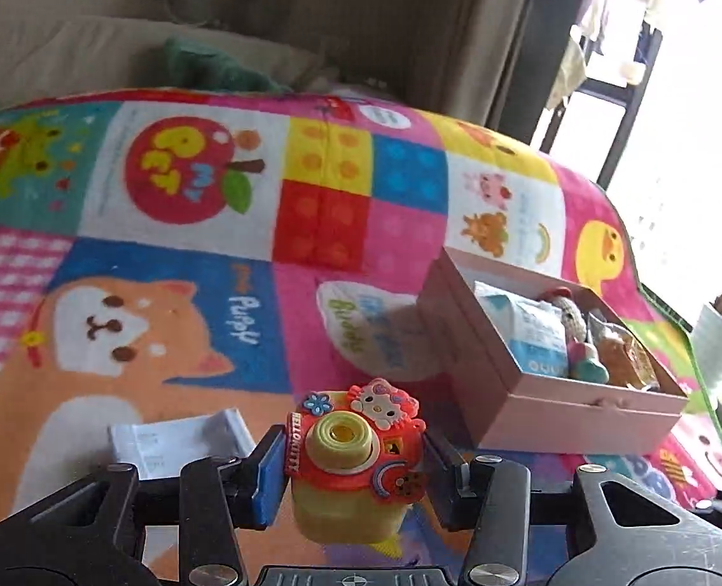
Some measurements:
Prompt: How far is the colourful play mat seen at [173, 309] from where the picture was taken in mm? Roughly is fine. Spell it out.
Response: three hundred forty-four millimetres

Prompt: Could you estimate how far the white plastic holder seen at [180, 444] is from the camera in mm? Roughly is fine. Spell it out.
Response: two hundred twenty-four millimetres

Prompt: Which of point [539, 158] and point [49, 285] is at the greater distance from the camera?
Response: point [539, 158]

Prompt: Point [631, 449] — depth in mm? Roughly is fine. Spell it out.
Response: three hundred forty millimetres

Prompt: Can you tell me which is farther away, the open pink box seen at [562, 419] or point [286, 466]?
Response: the open pink box seen at [562, 419]

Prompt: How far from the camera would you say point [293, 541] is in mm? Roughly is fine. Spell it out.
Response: two hundred eight millimetres

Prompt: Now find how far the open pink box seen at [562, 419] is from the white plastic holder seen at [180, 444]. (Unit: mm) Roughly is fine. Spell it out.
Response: two hundred forty-eight millimetres

